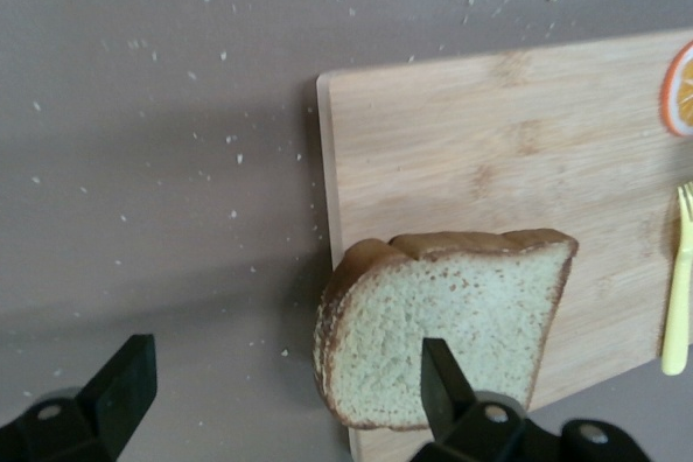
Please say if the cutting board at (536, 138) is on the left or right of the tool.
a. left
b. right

b. right

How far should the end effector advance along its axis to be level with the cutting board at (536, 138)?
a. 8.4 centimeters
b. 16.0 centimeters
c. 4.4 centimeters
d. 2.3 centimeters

a. 8.4 centimeters

